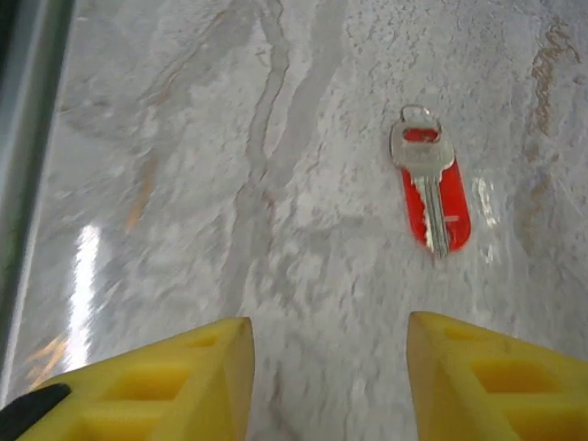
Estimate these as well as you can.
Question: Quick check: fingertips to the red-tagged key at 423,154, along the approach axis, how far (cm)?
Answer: 8.6 centimeters

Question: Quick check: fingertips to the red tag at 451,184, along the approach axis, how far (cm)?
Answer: 7.9 centimeters

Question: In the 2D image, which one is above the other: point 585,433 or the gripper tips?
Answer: The gripper tips

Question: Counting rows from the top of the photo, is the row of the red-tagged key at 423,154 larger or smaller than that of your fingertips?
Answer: Smaller

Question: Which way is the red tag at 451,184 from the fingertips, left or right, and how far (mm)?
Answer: 46 millimeters to the right

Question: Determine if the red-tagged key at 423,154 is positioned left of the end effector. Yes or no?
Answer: No

